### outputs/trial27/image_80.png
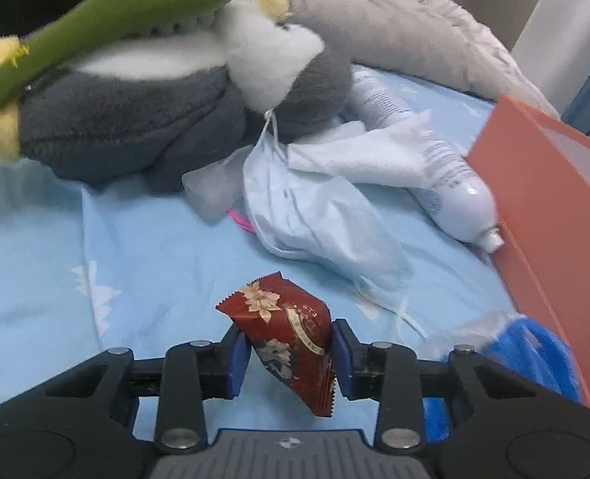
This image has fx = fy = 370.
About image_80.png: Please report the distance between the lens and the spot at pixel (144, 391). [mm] 90 millimeters
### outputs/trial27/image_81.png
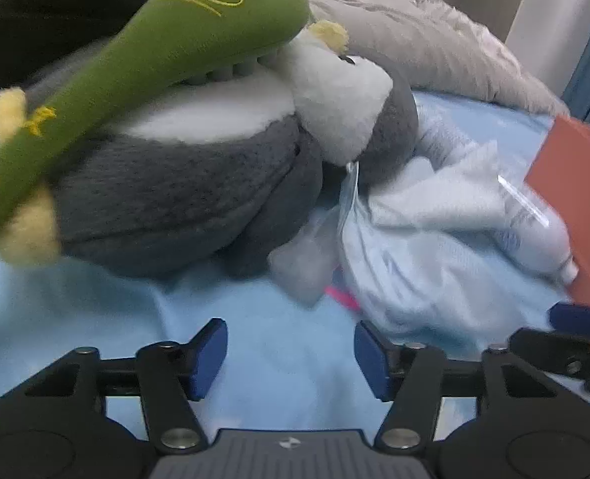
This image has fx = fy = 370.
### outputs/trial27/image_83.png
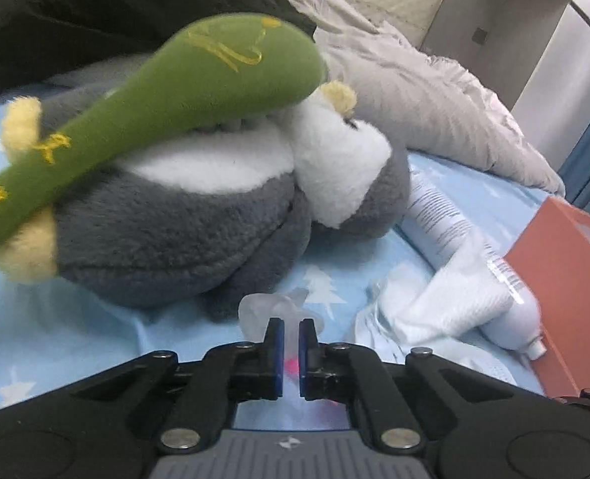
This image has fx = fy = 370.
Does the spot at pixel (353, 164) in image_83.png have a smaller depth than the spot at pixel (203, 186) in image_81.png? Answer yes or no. no
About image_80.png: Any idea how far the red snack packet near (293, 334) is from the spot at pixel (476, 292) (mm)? 204 millimeters
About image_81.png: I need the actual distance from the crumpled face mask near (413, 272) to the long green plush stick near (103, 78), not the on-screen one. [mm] 196 millimeters
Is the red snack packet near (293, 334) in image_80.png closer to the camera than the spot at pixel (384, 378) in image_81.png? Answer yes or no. no
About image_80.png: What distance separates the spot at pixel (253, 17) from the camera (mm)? 253 millimeters
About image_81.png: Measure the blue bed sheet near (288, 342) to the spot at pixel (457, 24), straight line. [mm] 1110 millimeters
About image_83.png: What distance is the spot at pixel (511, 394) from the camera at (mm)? 71 millimeters
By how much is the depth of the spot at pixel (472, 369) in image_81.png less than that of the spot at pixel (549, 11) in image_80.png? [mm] 1182 millimeters
